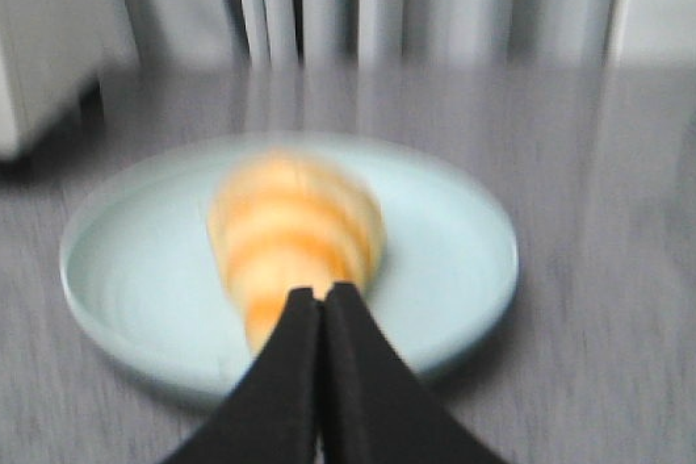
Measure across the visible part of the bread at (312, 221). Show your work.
Actual size ~ 7.5 cm
Opposite edges: (220, 275), (365, 191)
Size in the image = sqrt((365 - 220)**2 + (275 - 191)**2) = 168 px
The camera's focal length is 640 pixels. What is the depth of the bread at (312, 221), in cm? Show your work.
Distance from the camera = focal length * actual size / size in the image = 640 * 7.5 / 168 = 28.6 cm
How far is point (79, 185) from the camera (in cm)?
39.4
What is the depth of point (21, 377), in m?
0.242
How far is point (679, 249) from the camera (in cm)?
33.2
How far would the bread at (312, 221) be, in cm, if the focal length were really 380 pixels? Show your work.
Distance from the camera = focal length * actual size / size in the image = 380 * 7.5 / 168 = 17.0 cm
